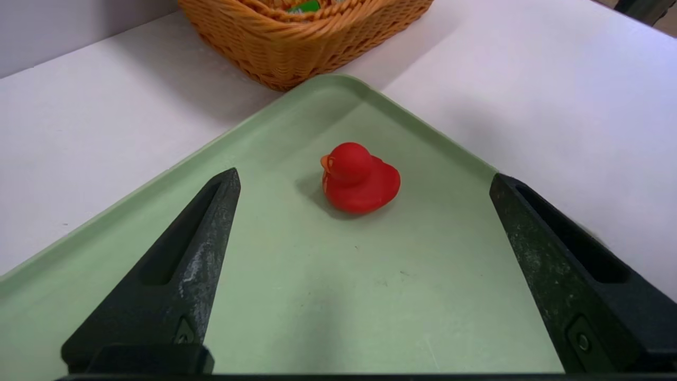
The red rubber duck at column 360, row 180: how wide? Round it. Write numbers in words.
five centimetres
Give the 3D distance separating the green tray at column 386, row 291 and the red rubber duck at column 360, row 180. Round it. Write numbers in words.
seven centimetres
